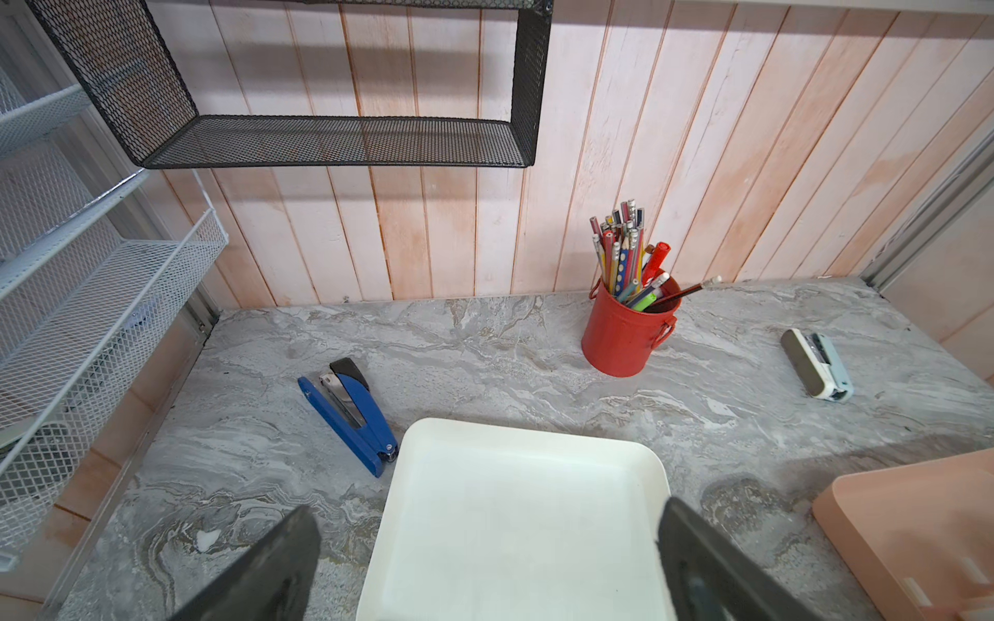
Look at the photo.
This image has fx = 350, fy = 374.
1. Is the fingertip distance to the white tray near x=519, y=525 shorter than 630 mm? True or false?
True.
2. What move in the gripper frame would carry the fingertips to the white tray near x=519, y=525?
Right: 31 mm / down: 235 mm / forward: 156 mm.
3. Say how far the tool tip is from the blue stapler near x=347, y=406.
~347 mm.
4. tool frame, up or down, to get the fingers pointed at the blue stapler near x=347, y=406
Down.
